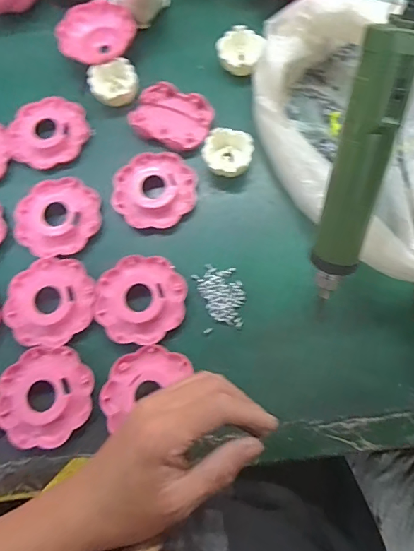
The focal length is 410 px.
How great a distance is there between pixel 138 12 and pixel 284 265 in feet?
1.100

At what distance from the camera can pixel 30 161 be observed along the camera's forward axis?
1.473 ft

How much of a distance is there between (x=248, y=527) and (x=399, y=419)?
16.4 cm

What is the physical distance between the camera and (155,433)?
0.252 meters

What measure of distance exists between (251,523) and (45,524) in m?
0.149

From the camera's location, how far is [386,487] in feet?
2.443

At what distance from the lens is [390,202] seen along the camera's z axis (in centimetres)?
38.0

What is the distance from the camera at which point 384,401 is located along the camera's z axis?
14.68 inches

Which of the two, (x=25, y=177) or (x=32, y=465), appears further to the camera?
(x=25, y=177)

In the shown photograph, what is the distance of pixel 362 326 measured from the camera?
15.43 inches

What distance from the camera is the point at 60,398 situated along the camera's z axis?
381 mm

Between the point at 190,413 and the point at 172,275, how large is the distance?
17.2cm

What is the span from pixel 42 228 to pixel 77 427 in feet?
0.644

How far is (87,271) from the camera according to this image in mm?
415

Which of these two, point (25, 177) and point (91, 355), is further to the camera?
point (25, 177)

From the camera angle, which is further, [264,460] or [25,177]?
[25,177]

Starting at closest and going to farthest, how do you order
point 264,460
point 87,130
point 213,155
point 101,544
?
point 101,544, point 264,460, point 213,155, point 87,130

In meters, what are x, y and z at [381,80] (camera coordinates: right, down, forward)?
(0.112, -0.125, 0.247)

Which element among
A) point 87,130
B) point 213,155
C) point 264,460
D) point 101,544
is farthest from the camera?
point 87,130

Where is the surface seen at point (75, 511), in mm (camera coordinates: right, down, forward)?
(-77, 140, 261)

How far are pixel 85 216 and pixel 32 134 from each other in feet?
0.392

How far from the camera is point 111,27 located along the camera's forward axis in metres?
0.479

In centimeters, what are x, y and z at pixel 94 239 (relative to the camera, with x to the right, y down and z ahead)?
(-11.6, -4.0, 42.8)
